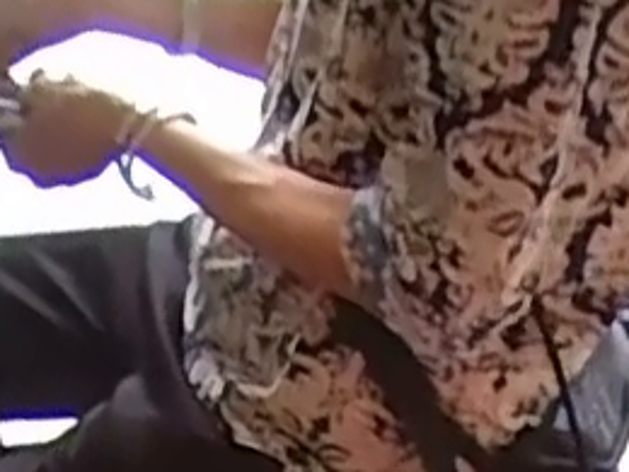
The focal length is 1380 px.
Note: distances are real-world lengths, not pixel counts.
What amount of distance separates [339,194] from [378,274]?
57 mm

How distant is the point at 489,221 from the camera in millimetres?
670

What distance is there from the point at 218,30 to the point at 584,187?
15.76 inches

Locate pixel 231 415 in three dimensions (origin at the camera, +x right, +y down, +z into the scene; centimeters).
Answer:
(-5.1, 11.0, 84.6)

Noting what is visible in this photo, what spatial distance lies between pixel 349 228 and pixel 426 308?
0.192 ft

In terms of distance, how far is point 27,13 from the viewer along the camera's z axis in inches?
37.48

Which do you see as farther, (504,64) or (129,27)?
(129,27)

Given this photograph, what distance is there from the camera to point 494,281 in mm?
692

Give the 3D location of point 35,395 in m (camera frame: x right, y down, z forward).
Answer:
(-0.233, 0.133, 1.141)

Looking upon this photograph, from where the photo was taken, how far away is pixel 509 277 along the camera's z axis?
2.282 feet

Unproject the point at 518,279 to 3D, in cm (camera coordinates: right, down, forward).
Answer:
(10.5, 2.2, 70.9)

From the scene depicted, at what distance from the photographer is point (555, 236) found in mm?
728

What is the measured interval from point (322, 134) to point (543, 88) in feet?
0.51

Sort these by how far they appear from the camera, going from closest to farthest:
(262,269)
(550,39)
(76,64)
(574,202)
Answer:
(550,39) < (574,202) < (262,269) < (76,64)

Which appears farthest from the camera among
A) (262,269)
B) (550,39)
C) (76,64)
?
(76,64)

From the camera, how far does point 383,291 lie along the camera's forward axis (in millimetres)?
709

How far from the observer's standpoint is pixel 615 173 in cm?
76.1

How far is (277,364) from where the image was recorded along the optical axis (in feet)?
2.69

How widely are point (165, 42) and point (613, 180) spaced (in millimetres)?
388

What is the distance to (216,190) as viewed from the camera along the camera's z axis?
788 millimetres

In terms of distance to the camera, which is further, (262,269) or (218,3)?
(218,3)

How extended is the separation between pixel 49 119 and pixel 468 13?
0.31 meters
